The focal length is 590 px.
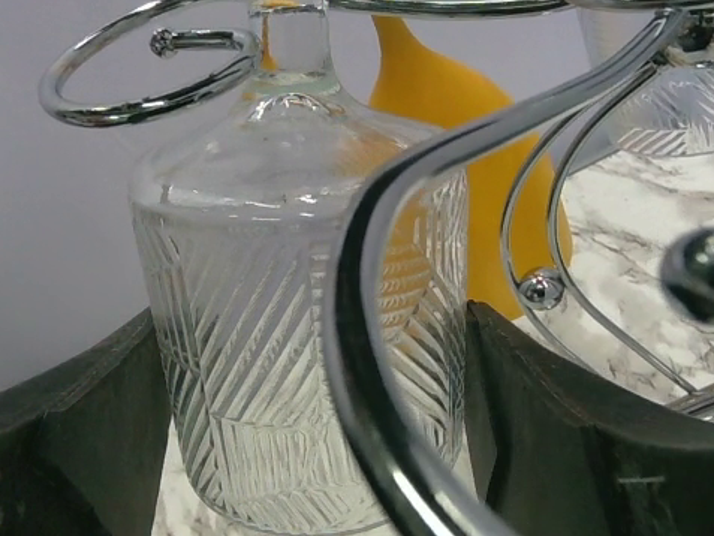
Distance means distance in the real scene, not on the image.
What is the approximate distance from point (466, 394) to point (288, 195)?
0.069m

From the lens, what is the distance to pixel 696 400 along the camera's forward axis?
188 millimetres

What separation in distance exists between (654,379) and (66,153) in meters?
0.462

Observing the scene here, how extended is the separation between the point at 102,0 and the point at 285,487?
40.8cm

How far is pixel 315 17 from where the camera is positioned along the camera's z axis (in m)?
0.102

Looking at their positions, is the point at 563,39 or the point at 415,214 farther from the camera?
the point at 563,39

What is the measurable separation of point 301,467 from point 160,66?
0.407 m

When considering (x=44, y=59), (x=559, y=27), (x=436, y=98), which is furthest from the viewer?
(x=559, y=27)

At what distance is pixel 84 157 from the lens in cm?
45.6

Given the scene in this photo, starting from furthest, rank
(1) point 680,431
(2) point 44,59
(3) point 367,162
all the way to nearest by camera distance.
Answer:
(2) point 44,59 → (3) point 367,162 → (1) point 680,431

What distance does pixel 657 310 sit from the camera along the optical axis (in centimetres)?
44.3

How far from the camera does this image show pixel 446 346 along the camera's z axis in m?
0.120

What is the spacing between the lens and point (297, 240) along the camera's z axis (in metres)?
0.096

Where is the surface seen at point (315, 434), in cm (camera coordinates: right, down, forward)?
(-0.8, 3.1, 11.0)

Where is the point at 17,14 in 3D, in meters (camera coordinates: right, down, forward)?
(-0.234, -0.174, 0.389)

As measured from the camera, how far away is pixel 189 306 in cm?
10.6

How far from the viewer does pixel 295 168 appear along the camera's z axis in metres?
0.101

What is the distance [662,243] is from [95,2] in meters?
0.482

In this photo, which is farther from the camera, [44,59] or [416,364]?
[44,59]

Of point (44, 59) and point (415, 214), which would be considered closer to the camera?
point (415, 214)

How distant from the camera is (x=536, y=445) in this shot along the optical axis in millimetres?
98

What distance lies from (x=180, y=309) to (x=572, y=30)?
583 millimetres

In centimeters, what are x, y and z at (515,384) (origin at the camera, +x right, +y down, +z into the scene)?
(2.9, 2.1, 10.7)
